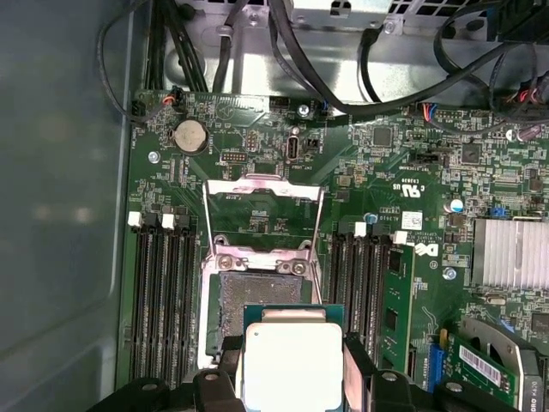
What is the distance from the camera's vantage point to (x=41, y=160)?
141 millimetres

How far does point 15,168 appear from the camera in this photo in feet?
0.415

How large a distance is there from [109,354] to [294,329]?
0.460 ft

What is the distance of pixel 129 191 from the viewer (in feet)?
0.722

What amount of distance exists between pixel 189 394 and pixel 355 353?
64 mm

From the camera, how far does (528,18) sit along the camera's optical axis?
6.09 inches

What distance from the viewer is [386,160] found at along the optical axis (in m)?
0.220

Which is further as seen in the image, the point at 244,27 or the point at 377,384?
the point at 244,27

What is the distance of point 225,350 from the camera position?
132 millimetres

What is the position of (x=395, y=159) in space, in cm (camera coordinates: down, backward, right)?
(-3.2, -21.9, 8.0)

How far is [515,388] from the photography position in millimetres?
148

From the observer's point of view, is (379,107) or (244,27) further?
(244,27)

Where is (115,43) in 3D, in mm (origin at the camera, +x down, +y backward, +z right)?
(-97, -197, -92)

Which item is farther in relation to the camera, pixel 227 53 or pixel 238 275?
pixel 227 53

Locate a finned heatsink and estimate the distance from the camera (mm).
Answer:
[510, 252], 206 mm

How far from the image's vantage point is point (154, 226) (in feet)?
0.672

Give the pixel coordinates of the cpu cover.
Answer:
(262, 185)

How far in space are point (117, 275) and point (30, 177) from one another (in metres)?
0.098

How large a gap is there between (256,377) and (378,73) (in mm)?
203
